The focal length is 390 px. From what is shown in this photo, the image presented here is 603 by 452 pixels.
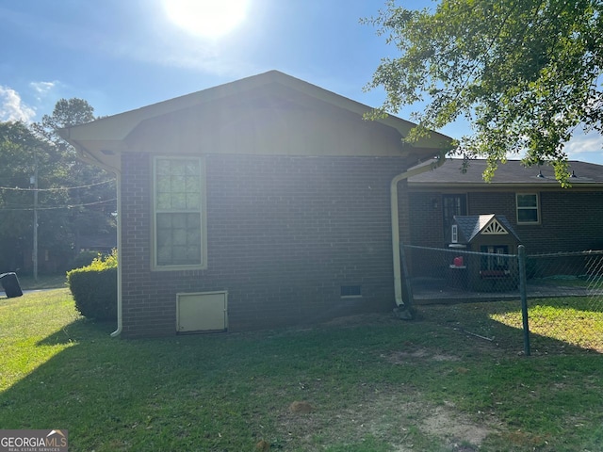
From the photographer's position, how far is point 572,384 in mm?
3748

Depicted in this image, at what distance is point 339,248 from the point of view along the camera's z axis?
697 cm

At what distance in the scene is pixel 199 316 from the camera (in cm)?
641

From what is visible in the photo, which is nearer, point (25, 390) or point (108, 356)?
point (25, 390)

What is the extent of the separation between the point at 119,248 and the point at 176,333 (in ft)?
5.37

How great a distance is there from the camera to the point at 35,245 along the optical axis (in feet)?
90.9

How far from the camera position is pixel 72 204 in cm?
3544

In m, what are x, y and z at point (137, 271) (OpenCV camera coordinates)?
(-2.59, 0.72, 6.20)

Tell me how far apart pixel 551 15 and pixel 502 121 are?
142cm

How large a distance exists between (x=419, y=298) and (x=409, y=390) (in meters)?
4.75

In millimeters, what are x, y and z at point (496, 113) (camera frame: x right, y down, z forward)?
(2856, -1653, 5773)

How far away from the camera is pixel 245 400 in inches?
146

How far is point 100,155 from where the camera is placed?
22.4 ft

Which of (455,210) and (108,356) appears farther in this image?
(455,210)

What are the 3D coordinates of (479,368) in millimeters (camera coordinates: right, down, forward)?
(1935, 1555, 4285)

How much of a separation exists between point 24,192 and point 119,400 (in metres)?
33.7

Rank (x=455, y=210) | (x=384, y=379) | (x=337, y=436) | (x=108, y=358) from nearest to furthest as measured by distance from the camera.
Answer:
1. (x=337, y=436)
2. (x=384, y=379)
3. (x=108, y=358)
4. (x=455, y=210)

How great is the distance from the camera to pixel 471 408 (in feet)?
11.0

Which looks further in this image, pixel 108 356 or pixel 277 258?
pixel 277 258

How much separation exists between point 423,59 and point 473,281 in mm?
5828

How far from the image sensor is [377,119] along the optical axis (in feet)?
21.6

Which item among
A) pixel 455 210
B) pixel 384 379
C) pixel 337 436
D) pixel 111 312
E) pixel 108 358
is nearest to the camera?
pixel 337 436

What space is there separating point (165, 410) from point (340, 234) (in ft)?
13.8
